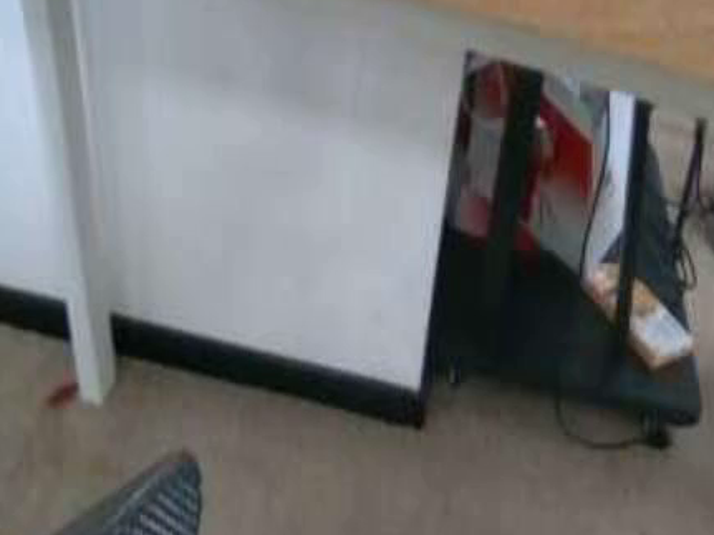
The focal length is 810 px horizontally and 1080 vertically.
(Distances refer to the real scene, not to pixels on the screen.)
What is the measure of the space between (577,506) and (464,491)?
0.16m

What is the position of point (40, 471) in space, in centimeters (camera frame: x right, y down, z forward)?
(-38.6, 19.3, 103.4)

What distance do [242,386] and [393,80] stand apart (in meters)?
0.41

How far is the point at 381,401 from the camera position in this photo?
1.14 m

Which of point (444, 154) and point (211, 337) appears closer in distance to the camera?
point (444, 154)

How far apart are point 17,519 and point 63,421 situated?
13.1 centimetres

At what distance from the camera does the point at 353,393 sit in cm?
114.0

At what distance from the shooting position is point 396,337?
3.602 feet

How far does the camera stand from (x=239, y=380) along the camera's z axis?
3.806ft

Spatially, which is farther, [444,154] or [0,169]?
[0,169]

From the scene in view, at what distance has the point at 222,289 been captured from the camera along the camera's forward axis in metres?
1.11

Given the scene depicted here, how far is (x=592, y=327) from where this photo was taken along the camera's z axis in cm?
122.7

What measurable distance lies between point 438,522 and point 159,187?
0.48m

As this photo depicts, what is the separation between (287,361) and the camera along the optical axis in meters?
1.14

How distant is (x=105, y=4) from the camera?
3.187 feet

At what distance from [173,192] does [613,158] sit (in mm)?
590

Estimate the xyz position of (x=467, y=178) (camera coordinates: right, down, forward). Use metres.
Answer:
(0.182, -0.103, 1.285)

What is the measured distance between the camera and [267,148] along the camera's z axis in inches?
39.82

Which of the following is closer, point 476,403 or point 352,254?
point 352,254

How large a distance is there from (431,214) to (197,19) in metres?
0.32

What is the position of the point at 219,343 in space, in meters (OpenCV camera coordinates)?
(-0.185, 0.084, 1.147)
